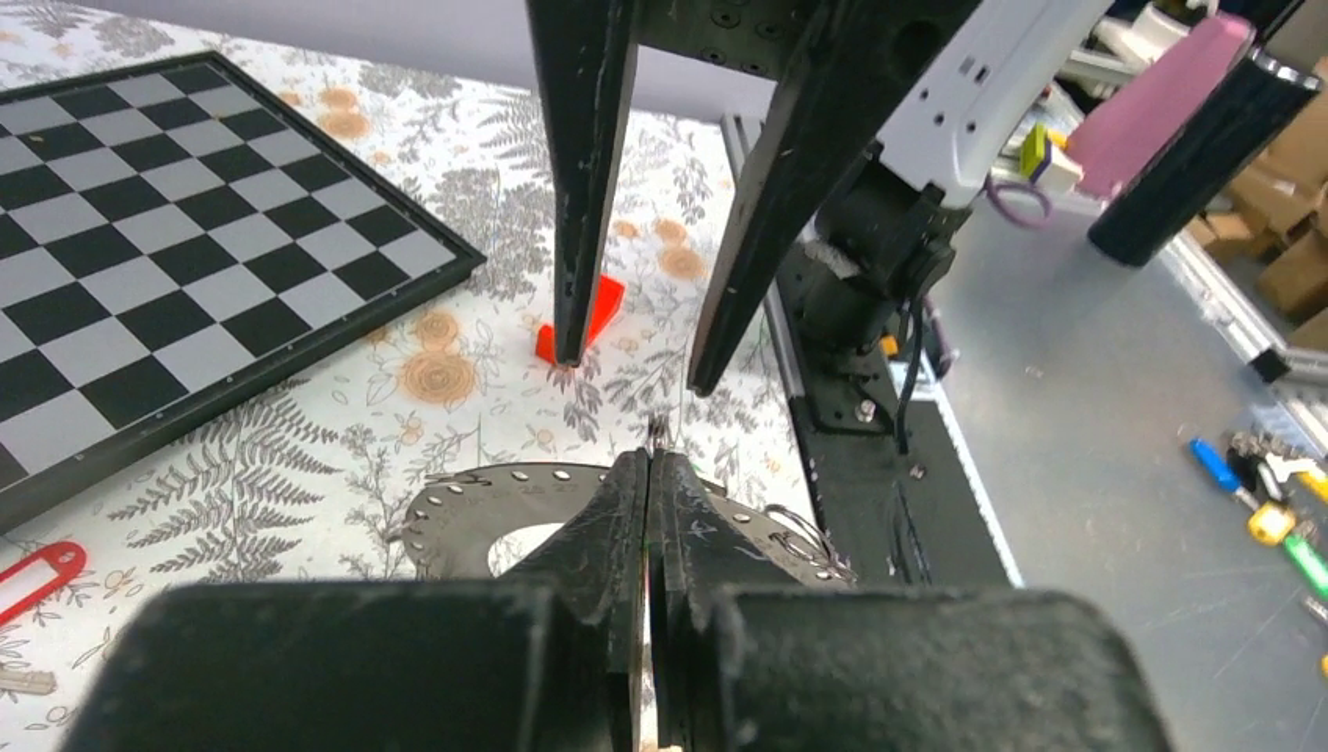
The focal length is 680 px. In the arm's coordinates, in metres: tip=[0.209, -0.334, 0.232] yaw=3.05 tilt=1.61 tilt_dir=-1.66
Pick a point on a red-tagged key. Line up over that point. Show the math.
Red-tagged key: at (47, 567)
Where the gripper would land: (558, 736)
Error right in the picture: about -0.236 m
Error up in the picture: about 0.055 m
Picture right, in the arm's axes = (cos(yaw), sin(yaw)) = (cos(3.05), sin(3.05)) = (-0.996, 0.091)
Picture up, in the arm's axes = (-sin(yaw), cos(yaw)) = (-0.091, -0.996)
Move = error right * picture right + error up * picture up = -0.236 * (-0.996, 0.091) + 0.055 * (-0.091, -0.996) = (0.230, -0.076) m
Target = tip + move = (0.209, -0.334) + (0.230, -0.076) = (0.439, -0.410) m
Distance to move = sqrt(0.230^2 + (-0.076)^2) = 0.242 m
Lined up to begin with (within 0.02 m)? 0.242 >= 0.02, so no
